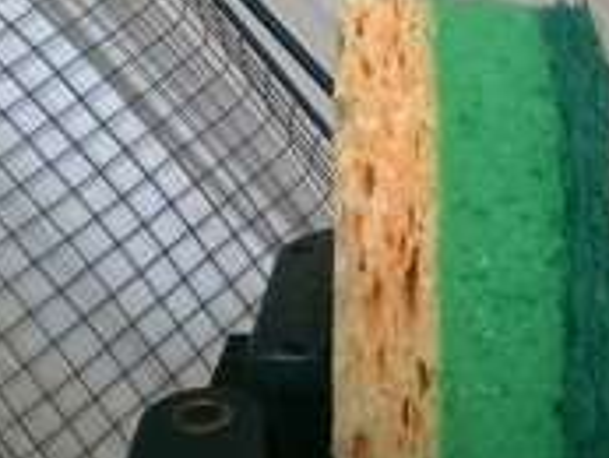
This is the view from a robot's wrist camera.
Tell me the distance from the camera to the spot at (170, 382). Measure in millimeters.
288mm.
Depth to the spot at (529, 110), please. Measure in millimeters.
71mm.
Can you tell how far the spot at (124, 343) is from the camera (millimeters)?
288mm.
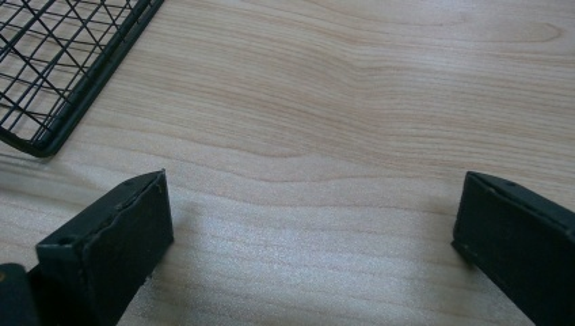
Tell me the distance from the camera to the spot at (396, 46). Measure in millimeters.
134mm.
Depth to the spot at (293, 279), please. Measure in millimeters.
89mm.
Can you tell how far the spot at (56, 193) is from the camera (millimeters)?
102mm.
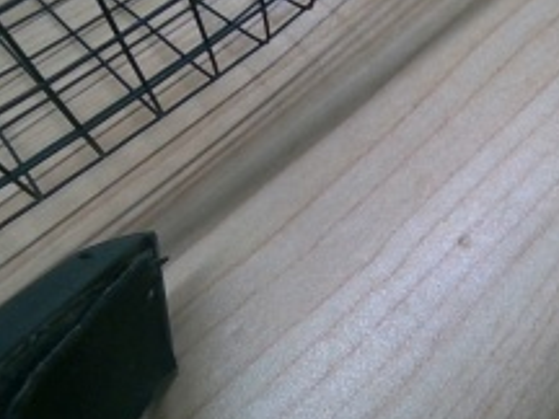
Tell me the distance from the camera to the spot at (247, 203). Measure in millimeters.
112mm.
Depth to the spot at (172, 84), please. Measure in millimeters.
129mm.
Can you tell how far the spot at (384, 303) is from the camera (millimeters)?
97mm.
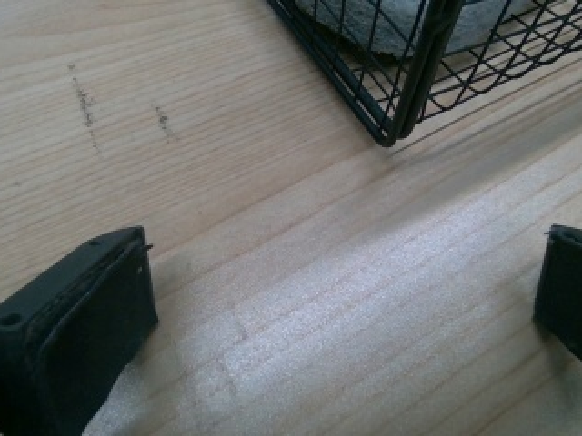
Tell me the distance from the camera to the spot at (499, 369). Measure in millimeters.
89mm.
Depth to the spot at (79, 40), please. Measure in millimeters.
142mm.
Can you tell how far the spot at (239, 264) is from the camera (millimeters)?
103mm.
